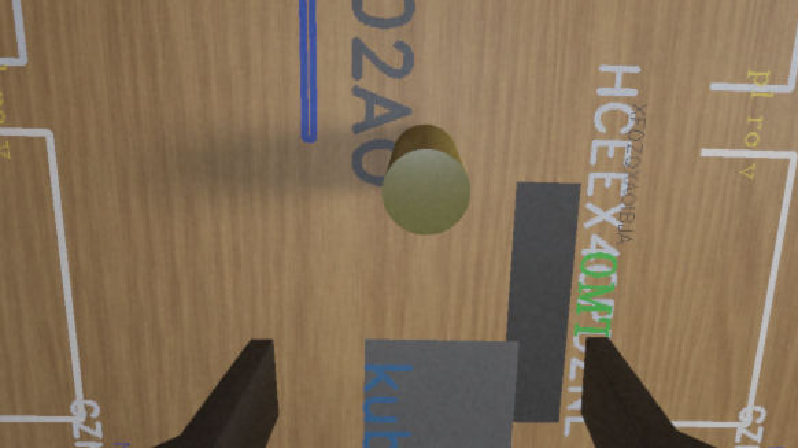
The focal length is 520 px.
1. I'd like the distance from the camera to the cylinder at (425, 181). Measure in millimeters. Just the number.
187
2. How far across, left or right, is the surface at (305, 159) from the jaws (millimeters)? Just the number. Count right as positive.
-62
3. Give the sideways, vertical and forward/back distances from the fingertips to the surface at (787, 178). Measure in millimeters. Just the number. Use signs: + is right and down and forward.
184, -4, 155
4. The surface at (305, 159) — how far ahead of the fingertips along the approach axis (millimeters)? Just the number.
150
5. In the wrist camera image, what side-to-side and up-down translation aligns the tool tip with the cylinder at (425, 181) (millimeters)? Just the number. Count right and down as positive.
-2, -23
